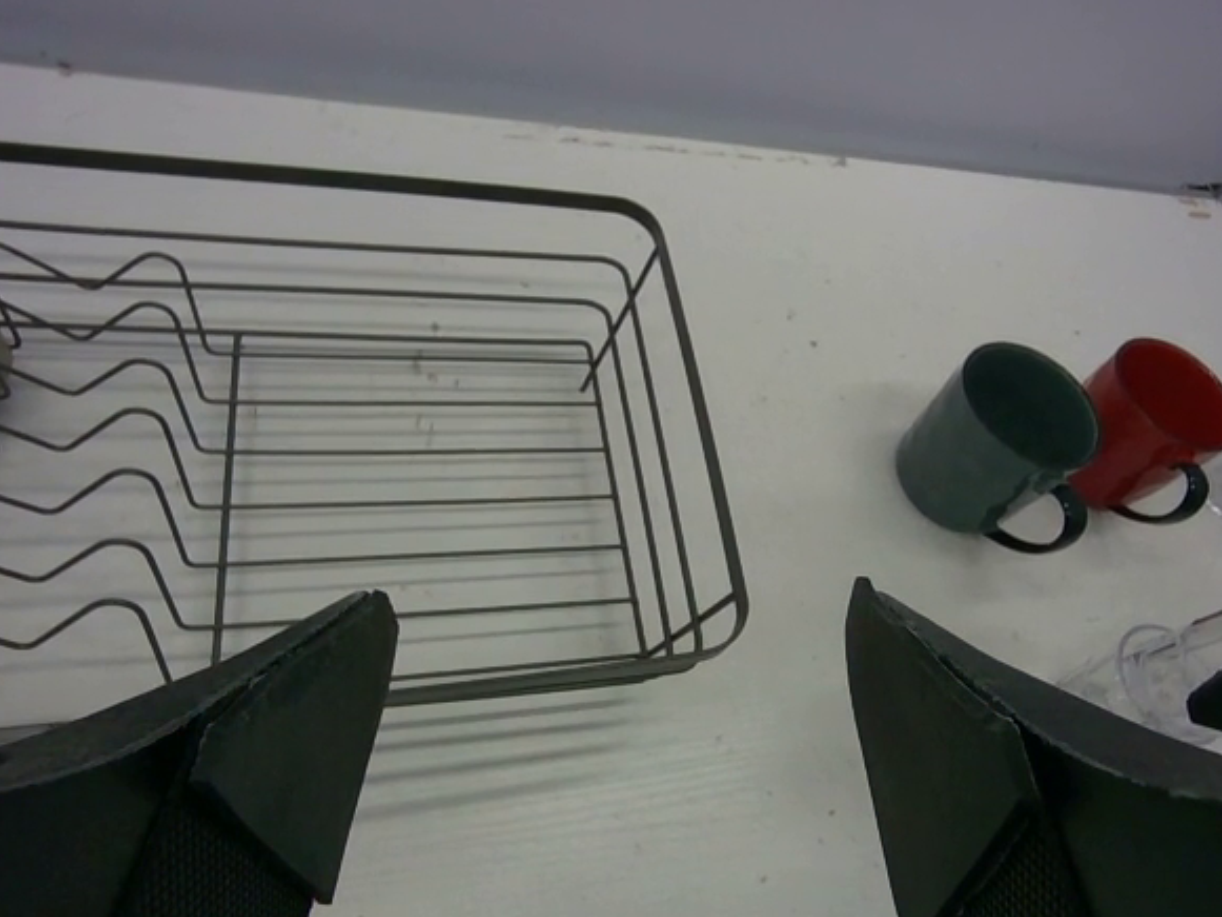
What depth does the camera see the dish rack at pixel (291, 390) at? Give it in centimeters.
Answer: 44.7
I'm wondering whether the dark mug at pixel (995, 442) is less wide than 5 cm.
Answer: no
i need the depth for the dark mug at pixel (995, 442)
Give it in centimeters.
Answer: 44.5
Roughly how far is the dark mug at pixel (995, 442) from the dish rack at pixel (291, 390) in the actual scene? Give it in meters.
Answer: 0.386
